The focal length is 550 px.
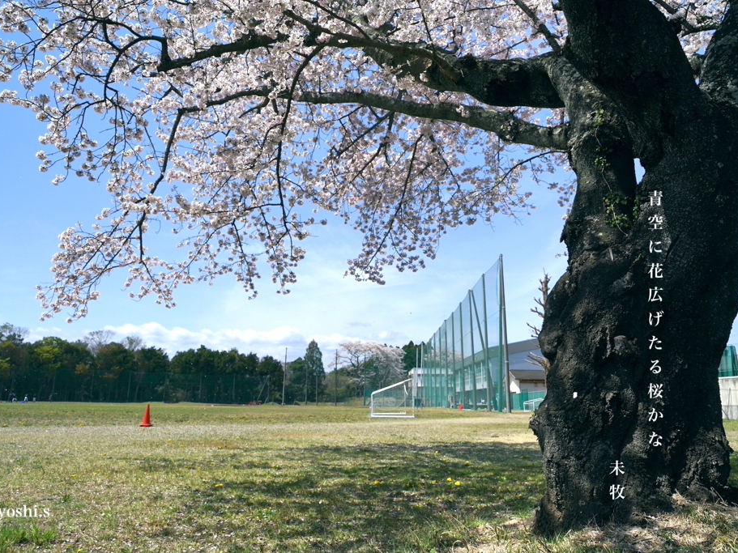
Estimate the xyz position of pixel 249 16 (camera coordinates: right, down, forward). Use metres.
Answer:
(-1.20, -2.60, 5.45)

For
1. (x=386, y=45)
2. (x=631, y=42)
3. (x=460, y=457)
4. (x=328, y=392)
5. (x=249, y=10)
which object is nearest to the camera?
(x=631, y=42)

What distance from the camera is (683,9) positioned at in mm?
6065

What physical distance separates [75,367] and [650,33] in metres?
54.9

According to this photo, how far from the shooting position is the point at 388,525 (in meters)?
3.16

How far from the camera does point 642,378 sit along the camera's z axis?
9.03ft

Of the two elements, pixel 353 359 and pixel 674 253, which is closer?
pixel 674 253

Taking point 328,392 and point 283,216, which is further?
point 328,392

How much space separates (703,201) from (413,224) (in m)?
6.62

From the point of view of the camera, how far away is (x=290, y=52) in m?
5.94

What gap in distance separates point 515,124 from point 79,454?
5926 millimetres

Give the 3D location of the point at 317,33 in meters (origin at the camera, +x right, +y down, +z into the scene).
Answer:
(-0.49, -2.27, 5.11)

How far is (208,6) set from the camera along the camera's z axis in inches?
222

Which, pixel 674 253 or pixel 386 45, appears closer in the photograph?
pixel 674 253

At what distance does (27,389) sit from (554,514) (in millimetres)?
51150

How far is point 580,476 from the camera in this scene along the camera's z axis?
105 inches

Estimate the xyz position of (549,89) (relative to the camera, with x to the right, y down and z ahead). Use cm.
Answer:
(133, -138, 404)

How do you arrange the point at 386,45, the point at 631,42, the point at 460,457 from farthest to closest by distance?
the point at 460,457
the point at 386,45
the point at 631,42

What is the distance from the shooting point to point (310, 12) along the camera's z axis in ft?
20.0

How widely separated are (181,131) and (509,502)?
6575mm

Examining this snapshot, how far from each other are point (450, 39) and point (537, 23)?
8.89 feet

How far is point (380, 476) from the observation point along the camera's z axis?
16.4ft

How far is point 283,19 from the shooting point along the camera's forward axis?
5734mm
